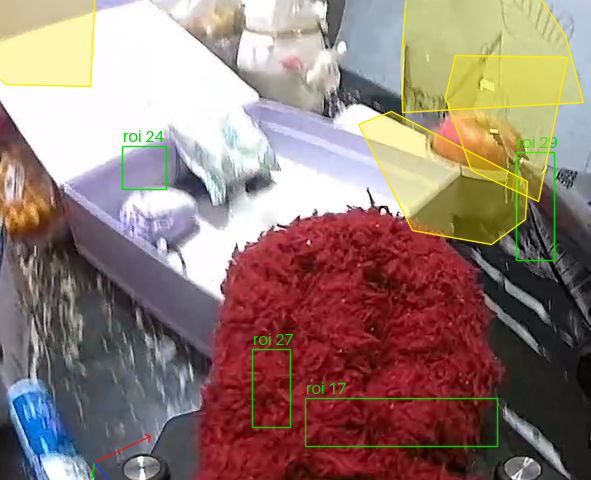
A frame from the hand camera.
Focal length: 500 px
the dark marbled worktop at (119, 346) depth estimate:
30 cm
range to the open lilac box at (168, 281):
28 cm
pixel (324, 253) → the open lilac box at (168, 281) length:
21 cm
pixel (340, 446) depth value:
7 cm
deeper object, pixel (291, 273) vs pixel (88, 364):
pixel (88, 364)
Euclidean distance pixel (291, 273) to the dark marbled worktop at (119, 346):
24 cm
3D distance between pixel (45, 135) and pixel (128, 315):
17 cm
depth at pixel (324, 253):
10 cm
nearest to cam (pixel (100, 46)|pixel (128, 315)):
pixel (128, 315)
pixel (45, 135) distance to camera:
37 cm
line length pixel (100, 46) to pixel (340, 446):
49 cm
